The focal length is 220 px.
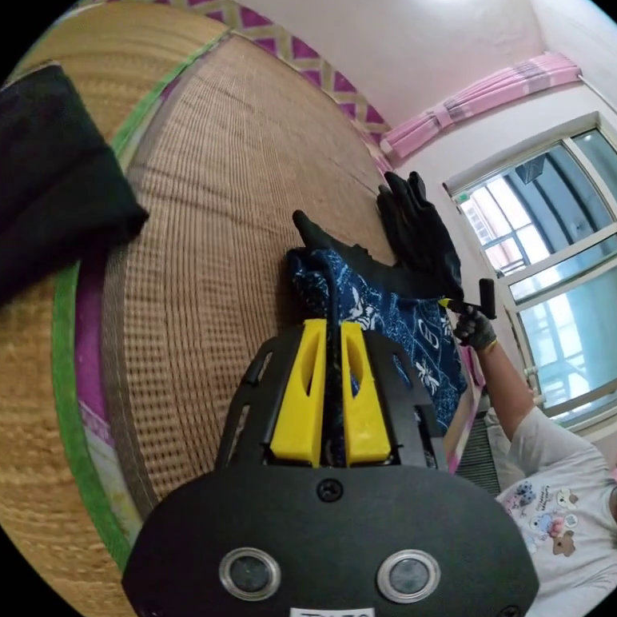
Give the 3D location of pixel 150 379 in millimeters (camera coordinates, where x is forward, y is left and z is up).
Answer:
(126, 106, -45)

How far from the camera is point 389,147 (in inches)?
63.67

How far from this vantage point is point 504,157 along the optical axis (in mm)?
1152

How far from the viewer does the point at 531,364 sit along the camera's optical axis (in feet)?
3.584

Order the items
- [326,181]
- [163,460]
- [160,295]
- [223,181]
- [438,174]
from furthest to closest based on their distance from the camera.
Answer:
[438,174] > [326,181] > [223,181] > [160,295] > [163,460]

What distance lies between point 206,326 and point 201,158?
0.670ft

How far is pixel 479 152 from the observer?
1.252 m

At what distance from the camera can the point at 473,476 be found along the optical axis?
98.4 centimetres

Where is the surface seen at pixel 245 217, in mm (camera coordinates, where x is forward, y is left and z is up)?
(243, 73, 103)

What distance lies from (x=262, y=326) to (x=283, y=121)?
1.704ft

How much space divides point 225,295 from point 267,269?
62mm

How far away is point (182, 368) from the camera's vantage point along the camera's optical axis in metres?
0.145

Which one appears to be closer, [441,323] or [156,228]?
[156,228]

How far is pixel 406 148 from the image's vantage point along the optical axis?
5.254 ft

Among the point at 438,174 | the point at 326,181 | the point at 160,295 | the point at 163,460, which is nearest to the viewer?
the point at 163,460

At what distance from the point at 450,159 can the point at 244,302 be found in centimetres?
215.6

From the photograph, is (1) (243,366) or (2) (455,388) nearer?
(1) (243,366)

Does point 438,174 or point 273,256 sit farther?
point 438,174

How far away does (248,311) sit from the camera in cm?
20.3

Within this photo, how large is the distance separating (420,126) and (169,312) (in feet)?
7.411

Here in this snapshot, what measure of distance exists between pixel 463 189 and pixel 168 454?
7.305 ft

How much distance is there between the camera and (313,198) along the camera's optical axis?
0.378 metres

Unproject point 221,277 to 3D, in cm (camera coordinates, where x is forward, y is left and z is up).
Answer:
(19.6, 7.8, 2.8)
